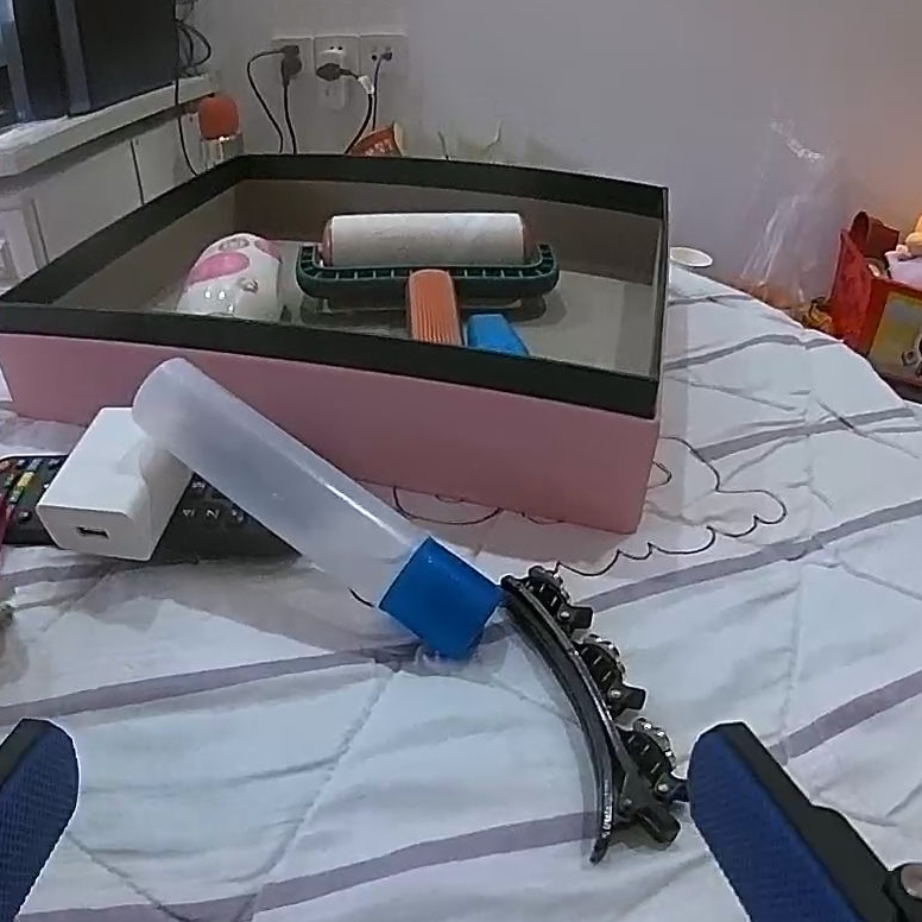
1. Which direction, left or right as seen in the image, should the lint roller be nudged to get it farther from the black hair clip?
Left
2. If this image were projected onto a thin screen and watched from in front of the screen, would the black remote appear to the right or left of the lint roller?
Left
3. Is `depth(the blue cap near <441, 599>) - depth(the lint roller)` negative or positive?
Negative
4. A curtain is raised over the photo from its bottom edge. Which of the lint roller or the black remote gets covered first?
The black remote
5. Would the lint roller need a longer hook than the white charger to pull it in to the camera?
Yes
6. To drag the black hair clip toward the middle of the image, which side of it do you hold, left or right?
Left
